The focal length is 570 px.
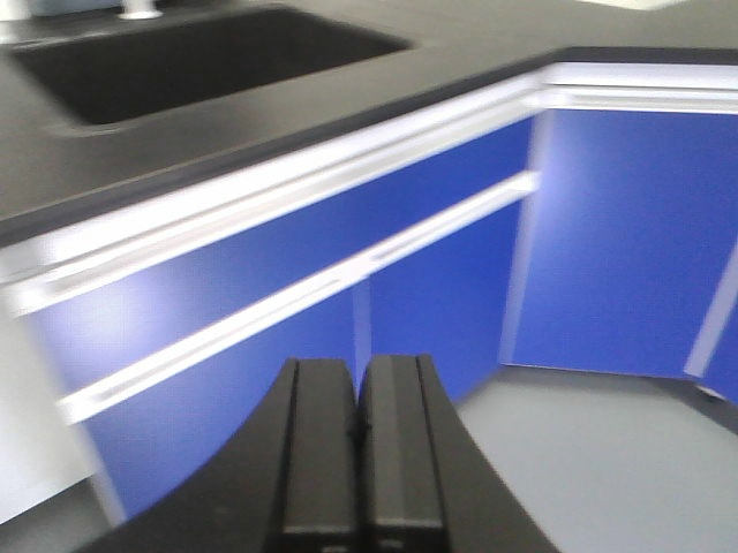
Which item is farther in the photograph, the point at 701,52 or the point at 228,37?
the point at 228,37

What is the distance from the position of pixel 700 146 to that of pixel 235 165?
2.570 feet

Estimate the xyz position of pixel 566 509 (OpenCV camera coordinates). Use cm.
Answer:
(41.1, 50.5, 112.4)

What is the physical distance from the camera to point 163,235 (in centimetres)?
55.6

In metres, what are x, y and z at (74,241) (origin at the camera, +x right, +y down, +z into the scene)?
(-0.249, -0.009, 0.507)

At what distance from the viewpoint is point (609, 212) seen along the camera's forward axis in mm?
1033

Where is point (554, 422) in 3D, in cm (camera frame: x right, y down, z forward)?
(43.4, 37.4, 125.9)

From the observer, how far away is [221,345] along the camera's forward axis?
2.203 feet

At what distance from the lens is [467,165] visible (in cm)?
82.7

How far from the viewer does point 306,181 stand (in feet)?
2.098

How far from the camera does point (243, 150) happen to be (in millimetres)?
561

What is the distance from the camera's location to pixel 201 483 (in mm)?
80

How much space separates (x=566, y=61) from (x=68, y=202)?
70.7 centimetres

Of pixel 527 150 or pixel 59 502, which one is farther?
pixel 59 502

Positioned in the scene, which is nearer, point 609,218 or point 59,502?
point 609,218

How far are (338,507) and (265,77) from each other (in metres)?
1.099

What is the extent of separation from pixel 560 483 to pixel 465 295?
474 millimetres

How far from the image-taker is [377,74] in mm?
733

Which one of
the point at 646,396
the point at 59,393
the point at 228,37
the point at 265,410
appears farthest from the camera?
the point at 646,396

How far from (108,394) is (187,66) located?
0.606 m

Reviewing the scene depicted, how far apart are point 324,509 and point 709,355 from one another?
1.321 meters

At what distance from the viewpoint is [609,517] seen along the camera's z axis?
1.105 metres

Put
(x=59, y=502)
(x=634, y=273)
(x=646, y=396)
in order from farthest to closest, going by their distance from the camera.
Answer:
(x=646, y=396)
(x=59, y=502)
(x=634, y=273)
